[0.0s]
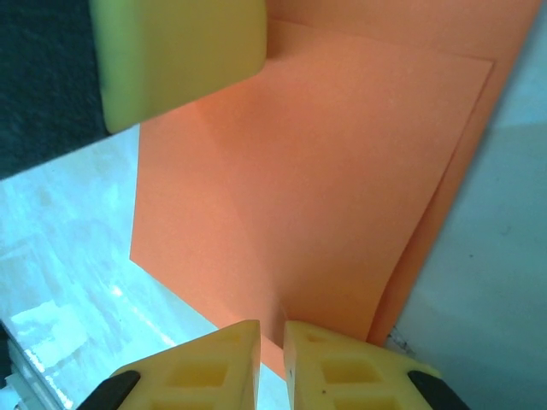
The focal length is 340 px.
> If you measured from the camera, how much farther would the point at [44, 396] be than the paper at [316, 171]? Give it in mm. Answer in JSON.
{"value_mm": 180}
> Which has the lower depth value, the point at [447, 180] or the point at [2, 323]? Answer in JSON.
{"value": "point at [447, 180]"}
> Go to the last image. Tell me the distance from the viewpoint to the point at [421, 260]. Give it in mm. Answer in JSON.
{"value_mm": 67}
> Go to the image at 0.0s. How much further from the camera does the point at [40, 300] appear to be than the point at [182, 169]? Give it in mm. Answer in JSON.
{"value_mm": 106}
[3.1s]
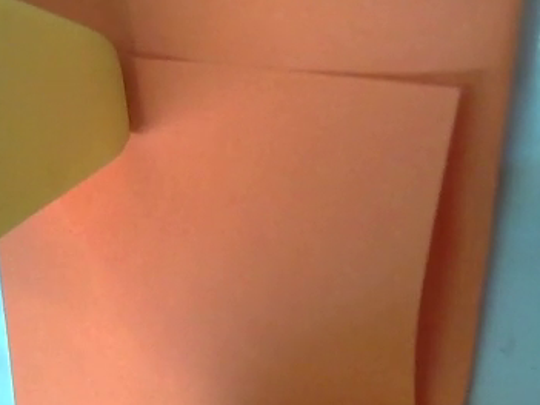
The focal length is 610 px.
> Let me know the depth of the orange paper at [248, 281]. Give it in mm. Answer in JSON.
{"value_mm": 79}
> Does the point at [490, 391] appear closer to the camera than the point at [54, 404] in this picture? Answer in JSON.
{"value": true}
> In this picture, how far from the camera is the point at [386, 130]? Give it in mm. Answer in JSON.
{"value_mm": 64}
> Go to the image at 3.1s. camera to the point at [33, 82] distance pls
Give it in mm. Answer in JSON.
{"value_mm": 62}
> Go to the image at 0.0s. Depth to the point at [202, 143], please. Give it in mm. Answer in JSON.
{"value_mm": 95}
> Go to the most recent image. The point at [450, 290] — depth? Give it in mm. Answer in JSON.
{"value_mm": 63}
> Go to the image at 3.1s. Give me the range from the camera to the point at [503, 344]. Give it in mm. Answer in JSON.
{"value_mm": 61}
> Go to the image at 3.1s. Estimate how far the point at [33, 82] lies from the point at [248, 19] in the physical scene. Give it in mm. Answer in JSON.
{"value_mm": 25}
